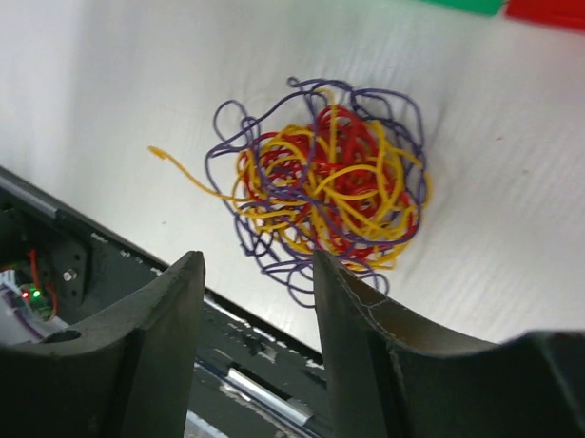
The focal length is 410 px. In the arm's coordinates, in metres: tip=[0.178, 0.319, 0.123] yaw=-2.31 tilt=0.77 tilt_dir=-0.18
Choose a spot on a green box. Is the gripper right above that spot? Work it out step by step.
Green box: pixel (479, 1)
Spot straight below the gripper: (326, 208)
Error right in the image ≈ 0.062 m
Error up in the image ≈ 0.094 m
Image right, in the arm's axes = (cos(yaw), sin(yaw)) = (cos(-2.31), sin(-2.31)) = (-0.674, -0.739)
Image up, in the arm's axes = (-sin(yaw), cos(yaw)) = (0.739, -0.674)
Move = error right · image right + error up · image up = 0.062 · (-0.674, -0.739) + 0.094 · (0.739, -0.674) = (0.028, -0.109) m
Goal = tip + move = (0.178, 0.319) + (0.028, -0.109) = (0.206, 0.210) m
Distance to move = √(0.028² + (-0.109)²) = 0.113 m
Lined up (within 0.02 m)? 0.113 ≥ 0.02, so no
